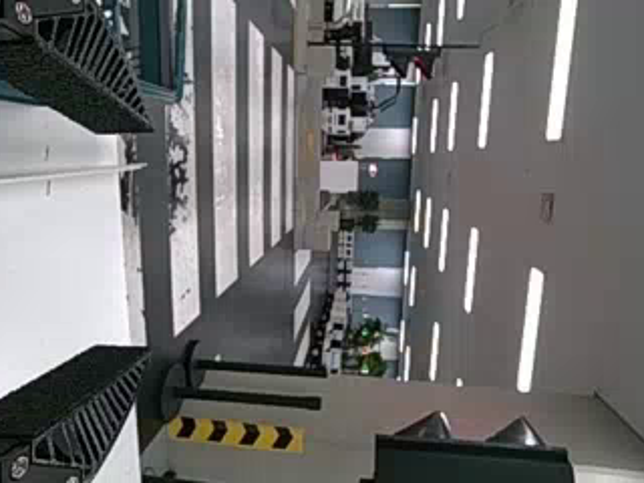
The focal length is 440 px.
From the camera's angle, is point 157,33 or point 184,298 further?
point 184,298

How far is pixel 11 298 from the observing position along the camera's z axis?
0.419 meters

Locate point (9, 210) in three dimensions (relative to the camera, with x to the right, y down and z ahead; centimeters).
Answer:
(-30.6, -3.1, 41.2)

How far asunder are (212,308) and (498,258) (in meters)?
3.572

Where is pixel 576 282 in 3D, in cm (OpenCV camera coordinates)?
(191.5, 31.1, 334.2)

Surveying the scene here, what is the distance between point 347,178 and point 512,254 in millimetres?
4656

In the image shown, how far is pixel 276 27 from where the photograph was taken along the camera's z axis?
15.811 feet

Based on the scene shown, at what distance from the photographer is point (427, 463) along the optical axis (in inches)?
65.27

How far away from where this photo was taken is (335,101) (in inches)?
352.00

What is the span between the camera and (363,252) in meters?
13.403

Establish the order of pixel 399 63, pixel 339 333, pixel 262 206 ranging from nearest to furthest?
pixel 262 206 < pixel 399 63 < pixel 339 333

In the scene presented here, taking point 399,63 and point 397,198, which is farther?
point 397,198

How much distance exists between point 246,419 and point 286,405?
0.354 m

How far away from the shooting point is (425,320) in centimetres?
1002.0

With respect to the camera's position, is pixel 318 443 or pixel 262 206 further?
pixel 262 206

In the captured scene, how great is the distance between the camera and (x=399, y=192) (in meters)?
13.055

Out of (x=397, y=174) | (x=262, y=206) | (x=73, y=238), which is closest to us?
(x=73, y=238)

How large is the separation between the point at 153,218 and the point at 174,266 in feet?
1.229

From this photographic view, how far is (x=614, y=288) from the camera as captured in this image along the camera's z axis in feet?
9.304

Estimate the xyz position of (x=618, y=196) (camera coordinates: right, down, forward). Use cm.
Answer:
(190.6, -29.2, 285.3)

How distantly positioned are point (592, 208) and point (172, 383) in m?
3.053

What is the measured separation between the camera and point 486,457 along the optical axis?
5.397 ft

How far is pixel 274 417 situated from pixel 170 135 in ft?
5.785
